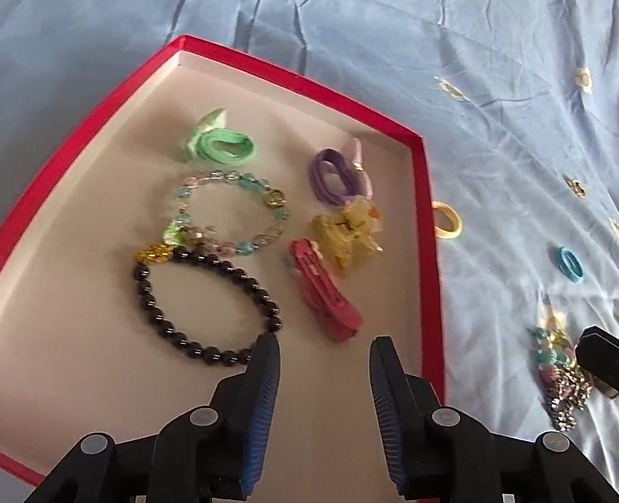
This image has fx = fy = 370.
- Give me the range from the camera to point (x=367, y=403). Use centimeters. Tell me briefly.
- Point (x=367, y=403) has a depth from the camera of 17.1 centimeters.
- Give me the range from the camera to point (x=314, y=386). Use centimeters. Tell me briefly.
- Point (x=314, y=386) has a depth from the camera of 16.7 centimeters.
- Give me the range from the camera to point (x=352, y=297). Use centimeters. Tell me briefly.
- Point (x=352, y=297) has a depth from the camera of 20.3 centimeters.
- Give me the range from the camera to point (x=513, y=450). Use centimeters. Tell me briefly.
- Point (x=513, y=450) has a depth from the camera of 6.7 centimeters.
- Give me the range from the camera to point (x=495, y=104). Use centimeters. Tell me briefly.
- Point (x=495, y=104) has a depth from the camera of 42.6 centimeters.
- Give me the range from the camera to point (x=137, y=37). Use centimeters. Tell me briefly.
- Point (x=137, y=37) has a depth from the camera of 29.0 centimeters.
